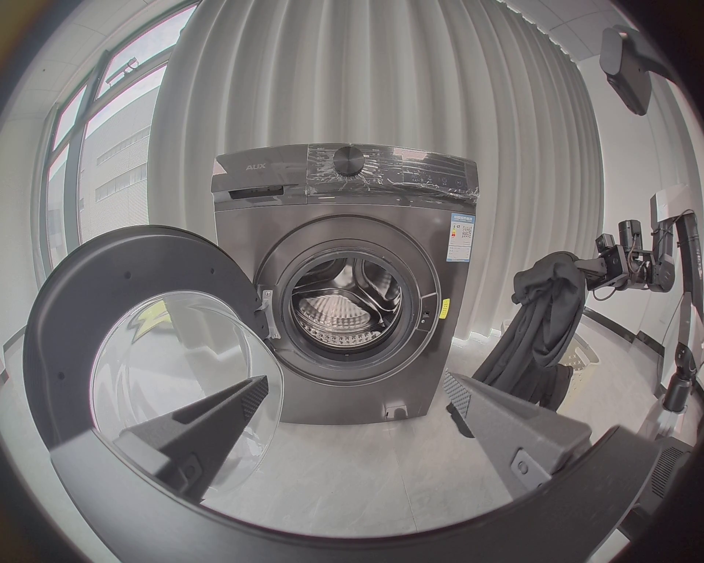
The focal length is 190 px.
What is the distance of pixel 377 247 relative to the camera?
0.400m

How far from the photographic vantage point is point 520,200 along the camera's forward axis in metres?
0.781

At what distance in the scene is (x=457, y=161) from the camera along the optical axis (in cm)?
34.0

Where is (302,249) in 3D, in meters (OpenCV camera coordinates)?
(-0.103, -0.067, 0.392)

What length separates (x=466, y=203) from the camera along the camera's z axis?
367 millimetres

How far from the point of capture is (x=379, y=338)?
54.8cm

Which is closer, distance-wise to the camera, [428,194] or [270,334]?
[428,194]

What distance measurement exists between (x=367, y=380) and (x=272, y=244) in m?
0.445

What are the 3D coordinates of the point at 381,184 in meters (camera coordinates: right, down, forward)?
(0.059, -0.188, 0.340)

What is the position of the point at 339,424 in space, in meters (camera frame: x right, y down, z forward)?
(-0.042, 0.515, 0.582)

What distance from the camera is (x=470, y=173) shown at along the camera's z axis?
0.344 meters

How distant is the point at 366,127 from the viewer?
0.669 m

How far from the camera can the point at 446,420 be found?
1.916 feet

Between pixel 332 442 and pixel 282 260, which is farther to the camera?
pixel 332 442

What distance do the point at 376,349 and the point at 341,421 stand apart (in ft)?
1.060

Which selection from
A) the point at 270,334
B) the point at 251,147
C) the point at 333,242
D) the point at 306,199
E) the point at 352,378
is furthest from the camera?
the point at 251,147

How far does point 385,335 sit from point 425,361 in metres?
0.139

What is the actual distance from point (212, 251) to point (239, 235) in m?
0.130

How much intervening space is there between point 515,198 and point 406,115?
72.4 centimetres

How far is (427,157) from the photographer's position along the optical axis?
1.105 feet

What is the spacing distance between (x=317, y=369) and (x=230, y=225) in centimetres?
42.5

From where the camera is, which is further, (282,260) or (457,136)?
(457,136)

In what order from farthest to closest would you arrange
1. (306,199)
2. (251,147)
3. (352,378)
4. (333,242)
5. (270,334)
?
(251,147) > (352,378) > (270,334) > (333,242) > (306,199)
